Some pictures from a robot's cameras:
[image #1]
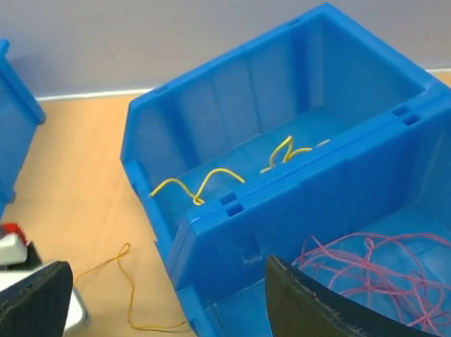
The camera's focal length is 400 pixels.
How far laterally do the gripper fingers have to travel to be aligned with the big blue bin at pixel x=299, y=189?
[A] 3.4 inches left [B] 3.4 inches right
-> B
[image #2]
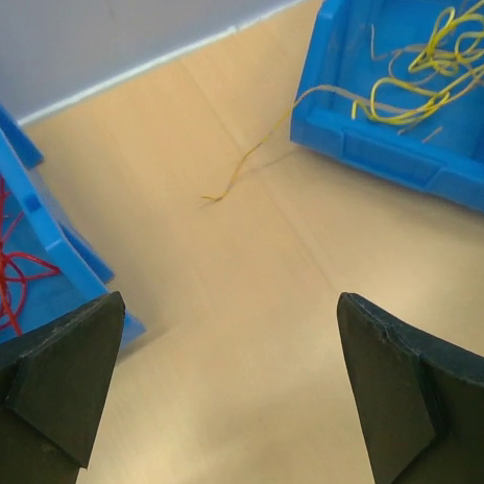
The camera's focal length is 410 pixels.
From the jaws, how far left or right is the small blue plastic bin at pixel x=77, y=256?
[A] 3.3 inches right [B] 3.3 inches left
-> B
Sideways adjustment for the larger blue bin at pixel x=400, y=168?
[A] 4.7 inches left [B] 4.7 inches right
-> B
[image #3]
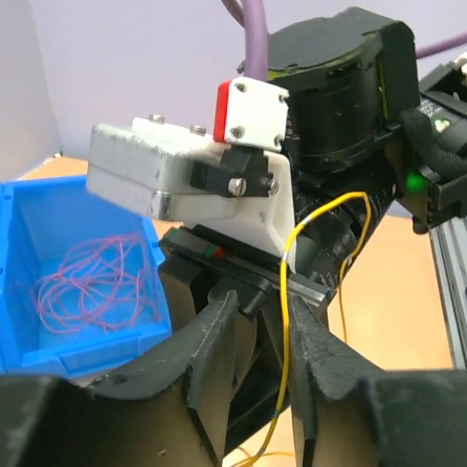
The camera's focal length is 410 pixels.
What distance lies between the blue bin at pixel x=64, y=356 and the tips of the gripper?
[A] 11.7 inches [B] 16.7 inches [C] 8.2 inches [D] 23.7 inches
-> A
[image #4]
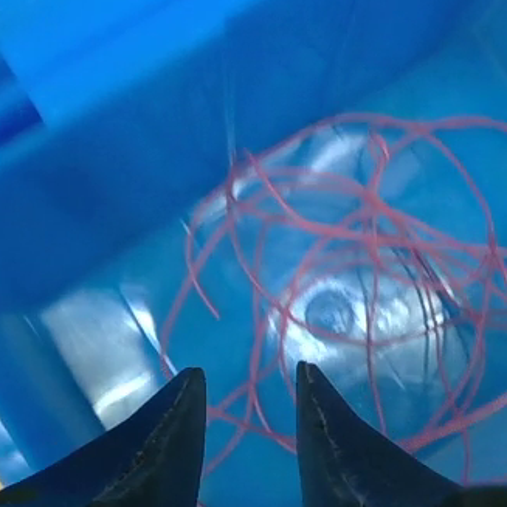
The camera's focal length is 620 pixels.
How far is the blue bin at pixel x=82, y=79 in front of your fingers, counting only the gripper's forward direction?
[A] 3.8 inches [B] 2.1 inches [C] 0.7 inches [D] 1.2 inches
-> D
